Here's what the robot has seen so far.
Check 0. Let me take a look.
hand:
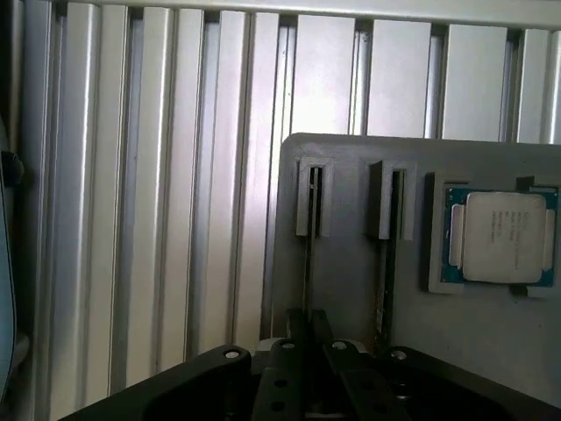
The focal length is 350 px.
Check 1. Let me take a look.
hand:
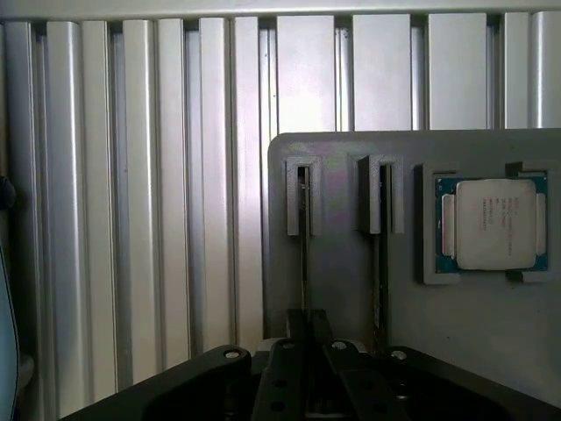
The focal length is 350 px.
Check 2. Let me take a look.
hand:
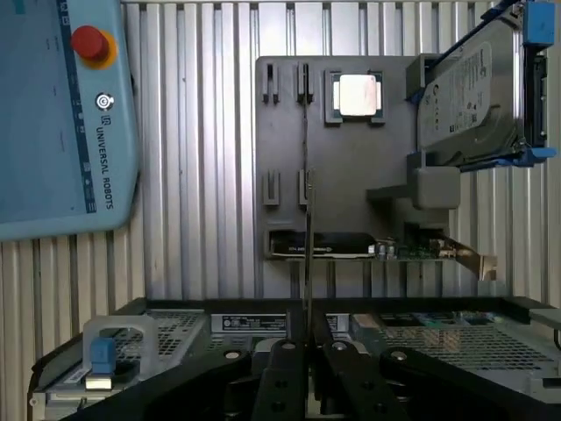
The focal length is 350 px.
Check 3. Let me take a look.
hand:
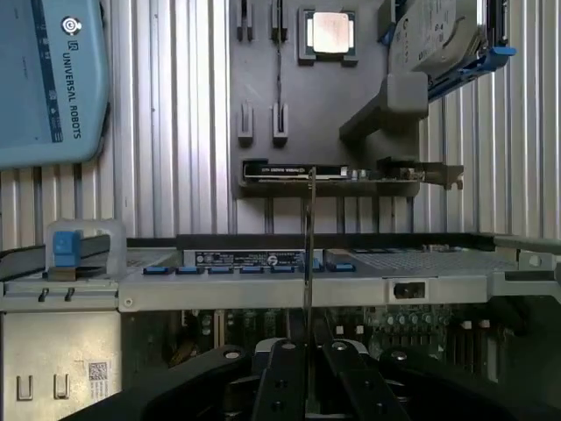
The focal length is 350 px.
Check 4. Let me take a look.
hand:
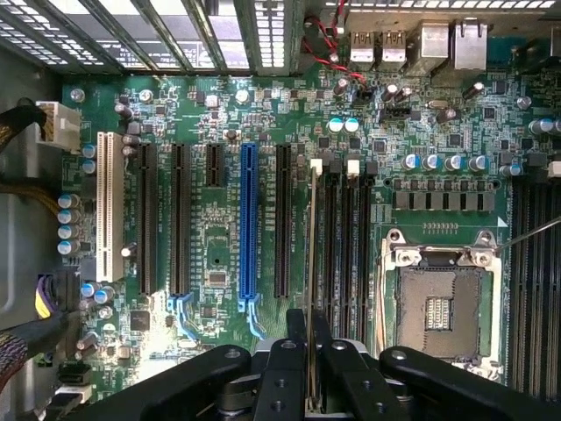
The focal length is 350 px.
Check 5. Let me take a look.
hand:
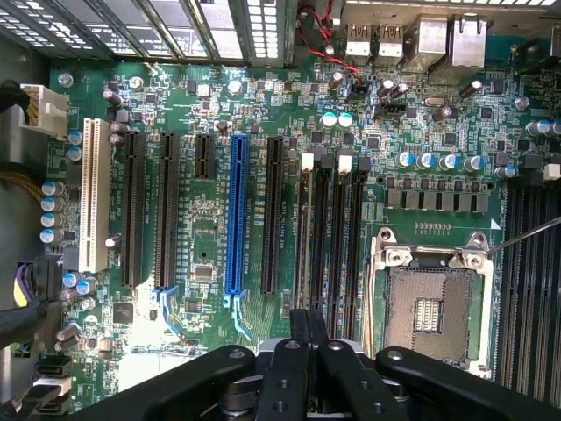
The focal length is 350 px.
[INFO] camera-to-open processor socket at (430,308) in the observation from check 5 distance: 20.4 cm.
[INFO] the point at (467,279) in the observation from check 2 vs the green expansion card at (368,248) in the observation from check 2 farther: The point at (467,279) in the observation from check 2.
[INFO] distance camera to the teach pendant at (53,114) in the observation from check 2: 33.6 cm.
